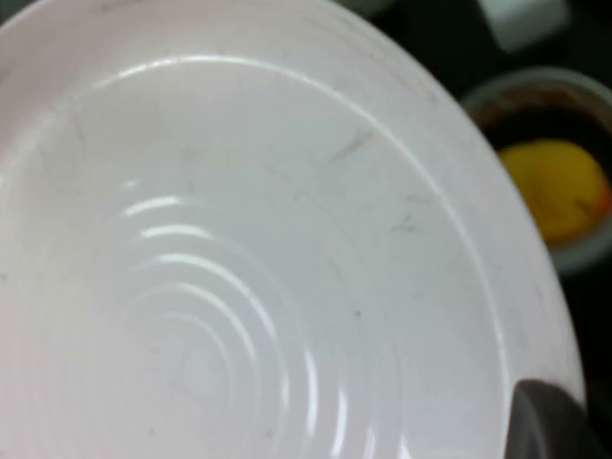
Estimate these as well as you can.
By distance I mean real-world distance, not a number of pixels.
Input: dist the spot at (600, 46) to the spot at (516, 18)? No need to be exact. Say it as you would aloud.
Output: Four centimetres
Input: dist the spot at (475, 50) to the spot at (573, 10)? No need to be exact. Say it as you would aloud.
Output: Five centimetres
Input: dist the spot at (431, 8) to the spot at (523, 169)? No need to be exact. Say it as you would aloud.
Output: Thirteen centimetres
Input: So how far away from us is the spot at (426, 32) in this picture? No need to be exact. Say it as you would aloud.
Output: Thirty-eight centimetres
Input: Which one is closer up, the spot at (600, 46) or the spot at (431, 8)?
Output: The spot at (600, 46)
